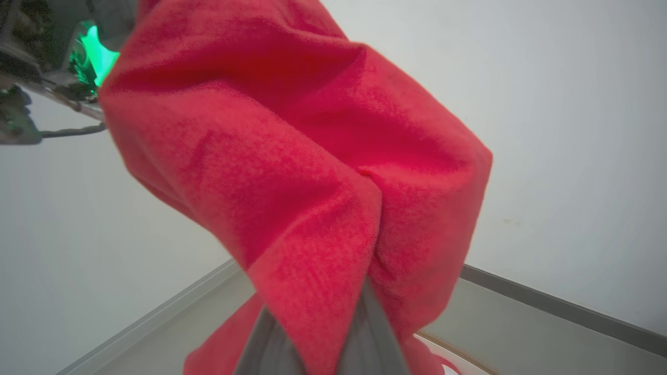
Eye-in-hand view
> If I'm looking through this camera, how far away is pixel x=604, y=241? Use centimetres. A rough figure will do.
43 cm
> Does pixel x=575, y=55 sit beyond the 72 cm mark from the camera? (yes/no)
No
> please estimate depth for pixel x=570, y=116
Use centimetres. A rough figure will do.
40 cm
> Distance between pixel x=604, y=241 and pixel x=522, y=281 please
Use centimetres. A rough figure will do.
19 cm
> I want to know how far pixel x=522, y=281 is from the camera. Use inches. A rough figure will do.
23 in
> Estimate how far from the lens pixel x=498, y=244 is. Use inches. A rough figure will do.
23 in
